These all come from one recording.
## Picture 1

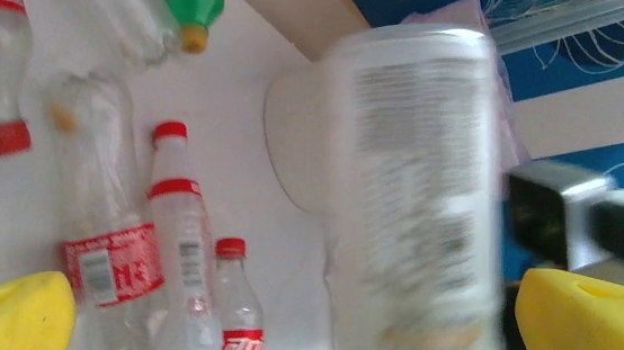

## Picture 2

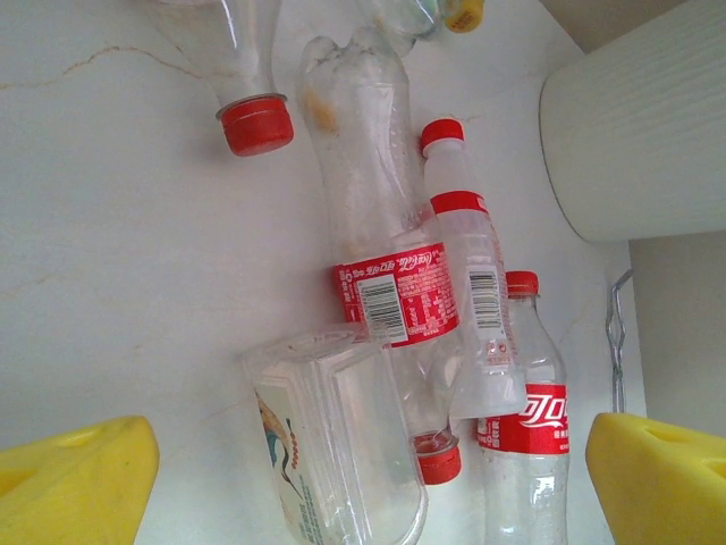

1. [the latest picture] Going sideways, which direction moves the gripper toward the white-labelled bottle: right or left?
right
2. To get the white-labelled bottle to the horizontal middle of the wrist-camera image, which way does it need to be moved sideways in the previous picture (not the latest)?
right
